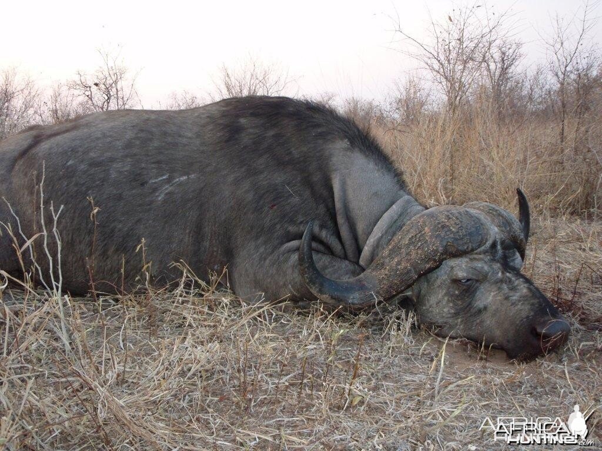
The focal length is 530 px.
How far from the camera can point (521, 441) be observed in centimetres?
212

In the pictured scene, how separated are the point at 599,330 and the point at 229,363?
238cm

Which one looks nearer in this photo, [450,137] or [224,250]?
[224,250]

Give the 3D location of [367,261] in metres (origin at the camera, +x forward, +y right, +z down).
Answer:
(3.50, 0.44, 0.24)

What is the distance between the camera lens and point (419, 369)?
108 inches

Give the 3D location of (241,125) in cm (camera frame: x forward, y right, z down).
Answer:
(383, -43, -72)

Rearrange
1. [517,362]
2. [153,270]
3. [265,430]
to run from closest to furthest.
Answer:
[265,430]
[517,362]
[153,270]

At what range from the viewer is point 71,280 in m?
3.60

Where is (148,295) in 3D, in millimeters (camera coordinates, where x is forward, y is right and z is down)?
(3229, -930, 424)

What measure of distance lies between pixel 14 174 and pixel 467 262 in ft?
10.1

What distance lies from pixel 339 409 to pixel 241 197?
1.71 metres

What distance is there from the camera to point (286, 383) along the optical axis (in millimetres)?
2438

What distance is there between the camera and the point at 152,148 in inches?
145

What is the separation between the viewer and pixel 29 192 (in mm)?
3613

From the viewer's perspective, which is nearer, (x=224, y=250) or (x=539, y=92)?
(x=224, y=250)

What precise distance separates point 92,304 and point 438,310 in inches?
87.3

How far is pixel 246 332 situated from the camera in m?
2.98

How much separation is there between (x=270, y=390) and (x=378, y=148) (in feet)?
6.92

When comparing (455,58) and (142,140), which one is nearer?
(142,140)

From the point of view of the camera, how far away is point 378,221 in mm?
3559

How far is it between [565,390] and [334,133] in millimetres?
2149

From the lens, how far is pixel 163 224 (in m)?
3.56

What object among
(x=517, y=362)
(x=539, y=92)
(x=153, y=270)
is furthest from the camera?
(x=539, y=92)
